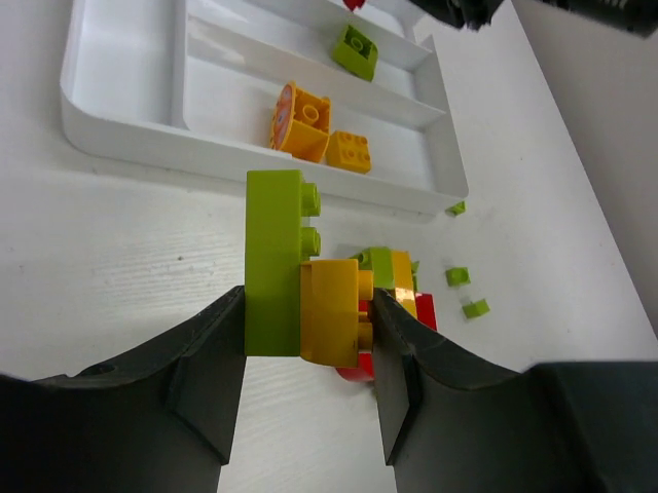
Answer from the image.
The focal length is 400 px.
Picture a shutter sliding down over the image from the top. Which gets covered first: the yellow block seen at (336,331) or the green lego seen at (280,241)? the green lego
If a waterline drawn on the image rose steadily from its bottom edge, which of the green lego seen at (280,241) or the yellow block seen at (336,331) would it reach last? the green lego
